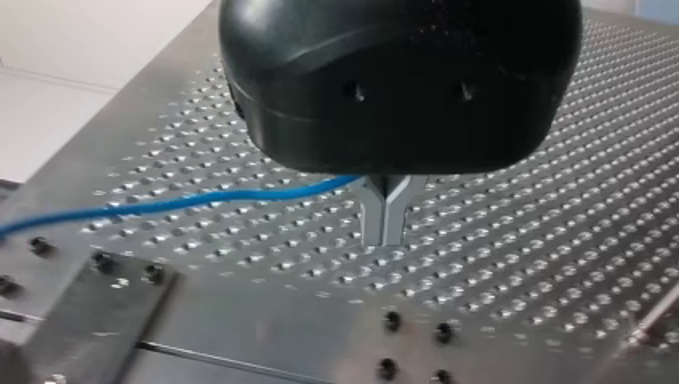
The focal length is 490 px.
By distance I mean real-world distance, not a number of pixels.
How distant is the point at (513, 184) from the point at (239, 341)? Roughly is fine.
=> 10 in
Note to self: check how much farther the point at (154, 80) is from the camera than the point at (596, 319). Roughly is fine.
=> 5 in
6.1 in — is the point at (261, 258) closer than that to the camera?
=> No
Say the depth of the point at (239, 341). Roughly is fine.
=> 10 in
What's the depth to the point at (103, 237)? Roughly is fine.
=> 12 in
